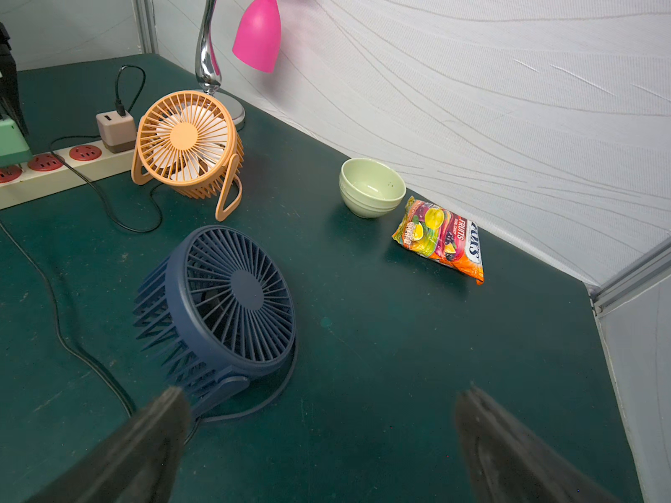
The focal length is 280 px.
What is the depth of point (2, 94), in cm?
30.3
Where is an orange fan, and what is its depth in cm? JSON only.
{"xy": [184, 135], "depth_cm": 38.2}
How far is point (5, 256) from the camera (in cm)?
31.1
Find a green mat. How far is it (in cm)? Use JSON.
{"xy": [407, 348], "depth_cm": 36.0}
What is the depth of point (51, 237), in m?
0.340
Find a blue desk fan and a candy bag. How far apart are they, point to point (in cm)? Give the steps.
Blue desk fan: pixel (227, 305), depth ≈ 22.3 cm
Candy bag: pixel (441, 237), depth ≈ 46.2 cm
Gap in the image plane ≈ 28.2 cm
Depth gap = 46.2 - 22.3 = 23.9 cm
Distance = √(gap in the image plane² + depth gap²) = √(28.2² + 23.9²) = 37.0 cm
